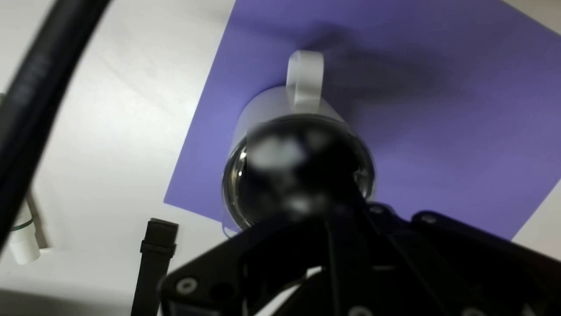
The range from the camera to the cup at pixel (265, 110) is 0.19 m.
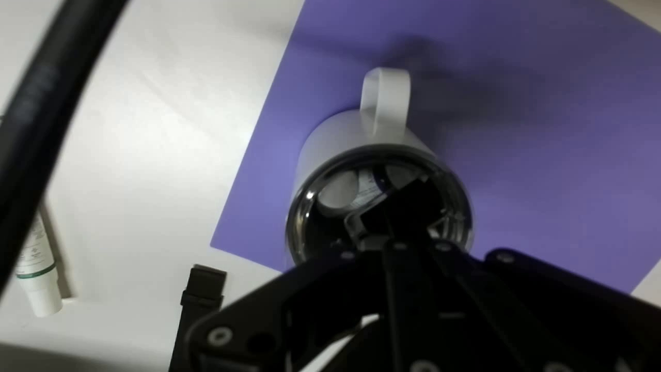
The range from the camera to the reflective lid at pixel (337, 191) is 0.18 m.
